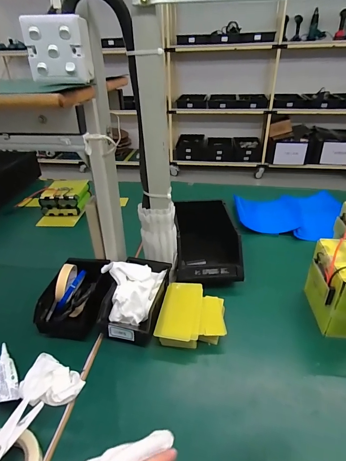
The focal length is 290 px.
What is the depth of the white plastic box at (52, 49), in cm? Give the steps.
Edges: (24, 43), (90, 43)
True size ≈ 10.0 cm
Size in pixels = 90 - 24 = 66 px
Depth = focal length * true size / size in pixels = 290 * 10.0 / 66 = 43.9 cm
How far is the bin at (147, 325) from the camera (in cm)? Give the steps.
Edges: (146, 259), (120, 341)
True size ≈ 18.0 cm
Size in pixels = sqrt((146 - 120)^2 + (341 - 259)^2) = 86 px
Depth = focal length * true size / size in pixels = 290 * 18.0 / 86 = 60.7 cm
